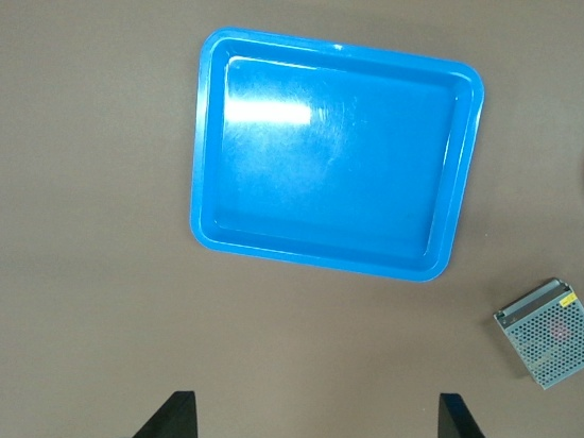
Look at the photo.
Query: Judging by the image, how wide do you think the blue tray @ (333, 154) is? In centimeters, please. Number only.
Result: 33.0
